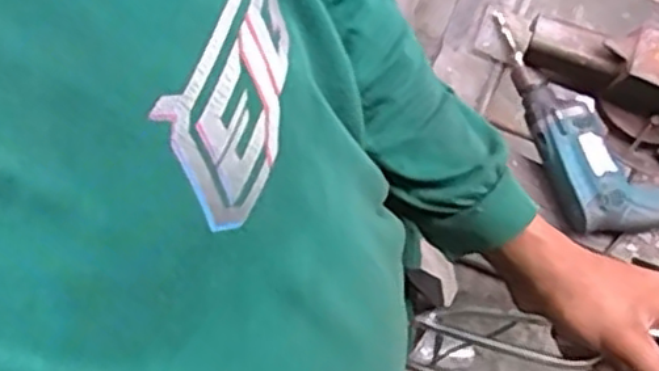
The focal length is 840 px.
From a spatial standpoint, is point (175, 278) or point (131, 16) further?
point (175, 278)

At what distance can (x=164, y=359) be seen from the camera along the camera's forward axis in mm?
254

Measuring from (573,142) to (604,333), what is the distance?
0.58 metres

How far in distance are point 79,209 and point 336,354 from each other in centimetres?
14.9

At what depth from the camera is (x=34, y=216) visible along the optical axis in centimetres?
20.8

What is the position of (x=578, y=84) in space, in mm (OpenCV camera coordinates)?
(331, -134, 1096)

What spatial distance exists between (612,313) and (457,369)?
102.7 cm

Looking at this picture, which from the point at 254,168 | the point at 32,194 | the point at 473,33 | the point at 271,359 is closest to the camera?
the point at 32,194

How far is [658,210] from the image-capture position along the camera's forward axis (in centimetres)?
103.2

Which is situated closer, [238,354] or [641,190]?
[238,354]

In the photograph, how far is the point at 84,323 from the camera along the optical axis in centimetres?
22.5

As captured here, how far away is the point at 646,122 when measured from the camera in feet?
3.53

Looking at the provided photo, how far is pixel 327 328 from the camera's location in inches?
12.63

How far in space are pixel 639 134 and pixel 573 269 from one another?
64.4 centimetres

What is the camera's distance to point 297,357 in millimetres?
310

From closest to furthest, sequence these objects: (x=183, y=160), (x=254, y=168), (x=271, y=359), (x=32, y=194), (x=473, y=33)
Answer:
1. (x=32, y=194)
2. (x=183, y=160)
3. (x=254, y=168)
4. (x=271, y=359)
5. (x=473, y=33)

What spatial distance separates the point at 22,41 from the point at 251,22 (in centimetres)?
7.5

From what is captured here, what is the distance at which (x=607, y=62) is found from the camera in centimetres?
103.5

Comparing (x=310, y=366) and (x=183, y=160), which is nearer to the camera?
(x=183, y=160)

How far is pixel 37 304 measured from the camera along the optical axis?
214 millimetres

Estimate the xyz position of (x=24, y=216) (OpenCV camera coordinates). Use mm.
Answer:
(-74, 8, 206)

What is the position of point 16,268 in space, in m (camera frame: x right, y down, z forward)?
(-0.076, 0.020, 0.208)

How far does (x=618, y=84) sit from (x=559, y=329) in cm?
60.9
